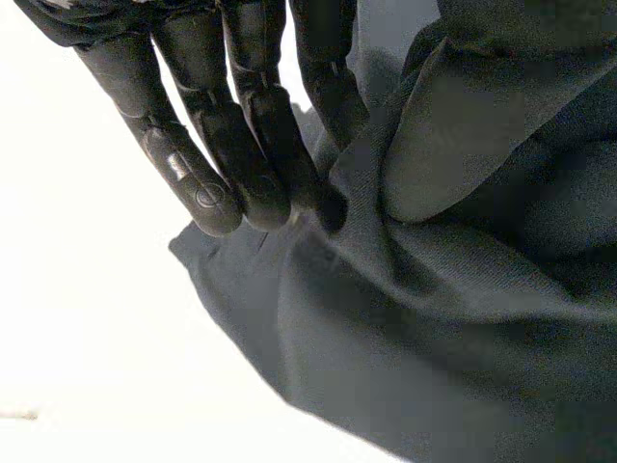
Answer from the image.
Q: The spot at (64,104) to the spot at (40,375), how far?
A: 434 mm
B: 803 mm
A: A
Q: Distance of the spot at (75,353) from the lens?
A: 593 mm
B: 67 mm
C: 287 mm
D: 139 mm
A: A
Q: What's the camera's distance to the spot at (17,233)?
A: 302 mm
B: 90 mm
C: 165 mm
D: 554 mm
A: D
